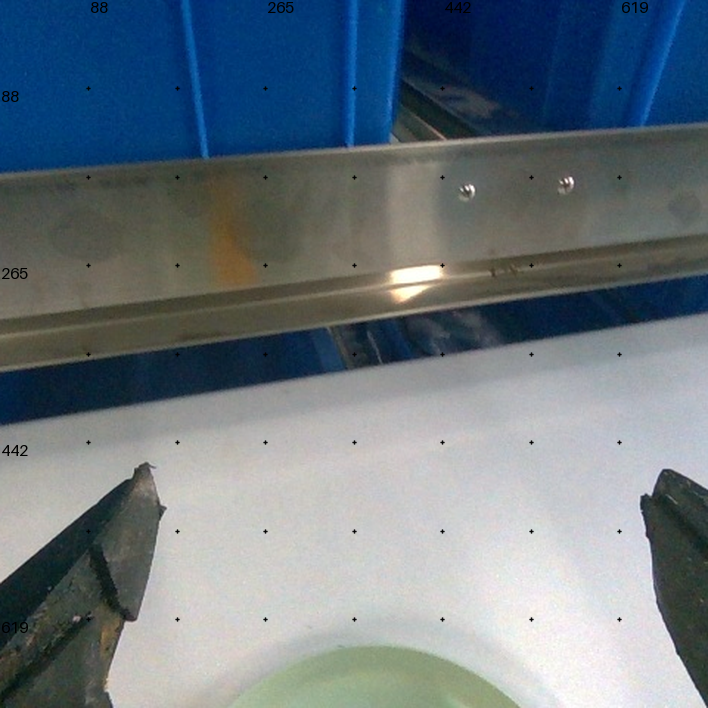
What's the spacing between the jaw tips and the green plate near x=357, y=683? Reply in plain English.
About 8.4 inches straight-line.
